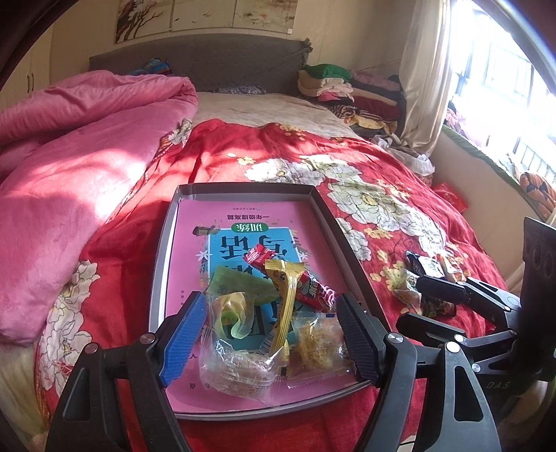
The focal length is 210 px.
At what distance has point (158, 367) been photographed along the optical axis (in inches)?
2.39

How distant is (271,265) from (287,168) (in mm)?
302

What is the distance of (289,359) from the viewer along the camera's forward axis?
167 mm

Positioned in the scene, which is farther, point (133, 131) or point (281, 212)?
point (133, 131)

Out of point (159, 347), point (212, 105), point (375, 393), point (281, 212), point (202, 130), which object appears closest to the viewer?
point (159, 347)

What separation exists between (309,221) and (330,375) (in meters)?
0.22

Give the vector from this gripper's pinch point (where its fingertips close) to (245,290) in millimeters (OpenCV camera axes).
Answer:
(-30, 21, 96)

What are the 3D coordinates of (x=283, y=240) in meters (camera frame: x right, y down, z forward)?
(0.014, 0.002, 0.293)

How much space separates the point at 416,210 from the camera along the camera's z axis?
39.0 cm

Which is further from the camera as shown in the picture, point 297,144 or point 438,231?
point 297,144

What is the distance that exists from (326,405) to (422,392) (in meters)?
0.12

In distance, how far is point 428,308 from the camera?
0.24 metres

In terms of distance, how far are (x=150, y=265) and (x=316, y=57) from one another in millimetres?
2469

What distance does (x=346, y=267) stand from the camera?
0.860ft

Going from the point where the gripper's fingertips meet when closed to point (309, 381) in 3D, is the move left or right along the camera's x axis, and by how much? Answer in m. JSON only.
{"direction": "right", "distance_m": 0.031}

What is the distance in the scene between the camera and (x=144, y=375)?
5.1 cm

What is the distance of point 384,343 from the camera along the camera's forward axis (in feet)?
0.23

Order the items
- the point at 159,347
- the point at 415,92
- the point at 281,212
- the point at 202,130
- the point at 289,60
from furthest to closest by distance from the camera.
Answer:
the point at 289,60 → the point at 415,92 → the point at 202,130 → the point at 281,212 → the point at 159,347

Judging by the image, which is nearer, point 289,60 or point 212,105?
point 212,105

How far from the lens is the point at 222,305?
7.14 inches

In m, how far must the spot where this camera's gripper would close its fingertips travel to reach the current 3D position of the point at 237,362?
0.07

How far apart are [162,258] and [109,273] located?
0.09 metres

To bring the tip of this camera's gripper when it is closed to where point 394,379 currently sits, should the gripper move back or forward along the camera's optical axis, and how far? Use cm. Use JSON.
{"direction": "back", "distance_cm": 8.1}

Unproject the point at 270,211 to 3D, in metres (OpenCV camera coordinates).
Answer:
(-0.005, -0.042, 0.331)

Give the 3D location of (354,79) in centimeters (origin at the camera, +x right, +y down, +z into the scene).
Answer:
(69.0, -136.0, 136.2)

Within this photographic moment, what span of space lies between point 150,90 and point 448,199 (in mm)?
1892

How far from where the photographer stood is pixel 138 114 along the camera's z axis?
0.46 metres
